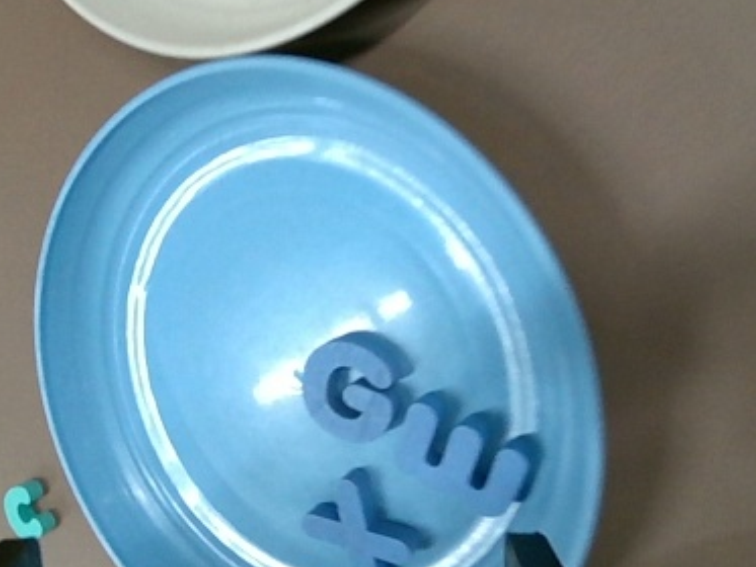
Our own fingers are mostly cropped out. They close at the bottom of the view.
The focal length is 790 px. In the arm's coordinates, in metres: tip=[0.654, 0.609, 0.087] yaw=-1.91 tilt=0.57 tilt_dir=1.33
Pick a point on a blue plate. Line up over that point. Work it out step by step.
Blue plate: at (185, 442)
Spot straight below the gripper: (429, 430)
Gap right in the picture ~ -0.096 m
Gap up in the picture ~ -0.024 m
Picture right, in the arm's axes = (cos(yaw), sin(yaw)) = (cos(-1.91), sin(-1.91)) = (-0.333, -0.943)
Picture up, in the arm's axes = (-sin(yaw), cos(yaw)) = (0.943, -0.333)
Move = gap right * picture right + gap up * picture up = -0.096 * (-0.333, -0.943) + (-0.024) * (0.943, -0.333) = (0.009, 0.099) m
New position = tip + move = (0.654, 0.609) + (0.009, 0.099) = (0.663, 0.708) m
Length of the move = sqrt(0.009**2 + 0.099**2) = 0.099 m
Already lined up (within 0.02 m)? 0.099 >= 0.02, so no
